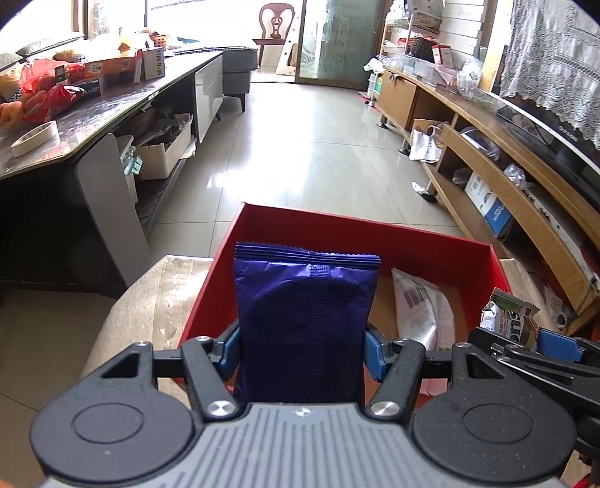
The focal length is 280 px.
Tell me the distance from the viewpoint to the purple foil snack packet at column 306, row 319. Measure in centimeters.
I'd say 12.7 cm.

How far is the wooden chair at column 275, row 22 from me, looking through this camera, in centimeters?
The depth is 236.4 cm.

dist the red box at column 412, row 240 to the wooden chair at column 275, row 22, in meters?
Around 3.488 m.

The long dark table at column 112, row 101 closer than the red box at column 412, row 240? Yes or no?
no

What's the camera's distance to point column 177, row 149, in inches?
Roughly 27.0 in.

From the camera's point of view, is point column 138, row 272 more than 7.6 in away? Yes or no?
yes

